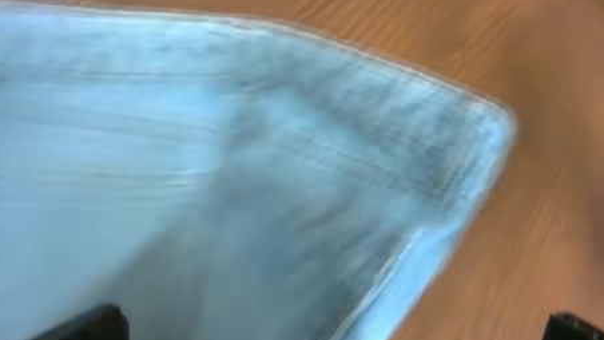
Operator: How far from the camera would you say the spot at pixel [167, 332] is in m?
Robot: 0.266 m.
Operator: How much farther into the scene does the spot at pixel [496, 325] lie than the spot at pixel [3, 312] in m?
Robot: 0.123 m.
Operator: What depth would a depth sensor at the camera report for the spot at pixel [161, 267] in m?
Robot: 0.274 m.
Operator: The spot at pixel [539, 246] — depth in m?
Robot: 0.404 m.
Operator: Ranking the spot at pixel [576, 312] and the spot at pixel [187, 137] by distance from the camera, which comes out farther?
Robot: The spot at pixel [576, 312].
